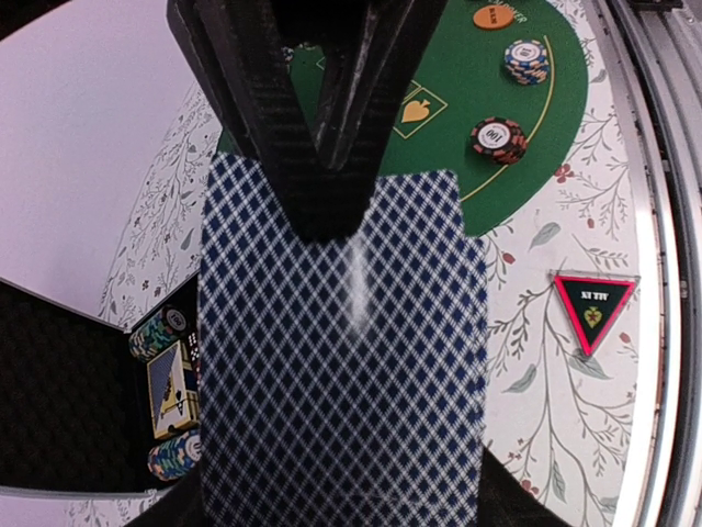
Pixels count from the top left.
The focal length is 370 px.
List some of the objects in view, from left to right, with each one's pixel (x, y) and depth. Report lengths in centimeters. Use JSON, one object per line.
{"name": "poker chip stack", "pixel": [167, 325], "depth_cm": 36.1}
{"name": "poker chip stack", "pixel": [172, 459], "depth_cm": 29.1}
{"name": "playing card box", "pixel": [172, 389], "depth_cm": 33.6}
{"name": "green poker mat", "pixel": [461, 79], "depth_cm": 33.9}
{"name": "orange oval token", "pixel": [488, 17], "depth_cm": 35.2}
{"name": "poker chip stack", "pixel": [501, 141], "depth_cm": 27.1}
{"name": "poker chip stack", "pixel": [525, 60], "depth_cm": 28.3}
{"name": "black triangular all-in button", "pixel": [592, 305], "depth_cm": 21.5}

